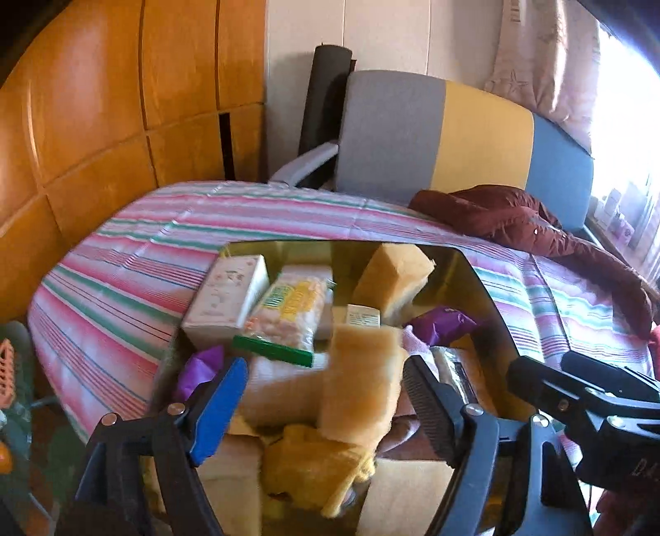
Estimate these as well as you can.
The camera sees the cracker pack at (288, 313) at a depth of 19.2 cm.
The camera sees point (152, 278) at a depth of 29.6 cm.
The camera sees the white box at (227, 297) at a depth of 20.1 cm.
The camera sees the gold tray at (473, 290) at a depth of 23.5 cm.
